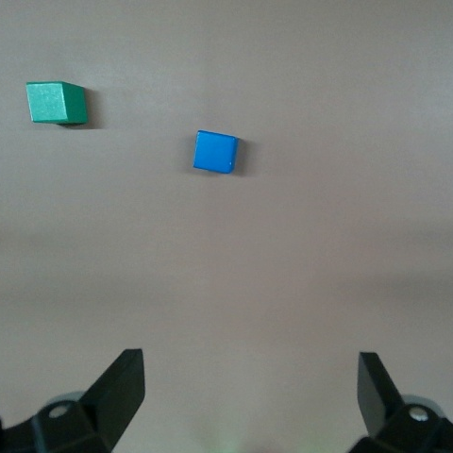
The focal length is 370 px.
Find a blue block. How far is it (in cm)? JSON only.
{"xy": [216, 148], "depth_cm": 47.4}
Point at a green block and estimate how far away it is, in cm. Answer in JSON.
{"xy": [57, 103], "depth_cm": 46.3}
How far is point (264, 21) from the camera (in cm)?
48.5
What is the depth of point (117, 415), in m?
0.125
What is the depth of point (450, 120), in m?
0.508
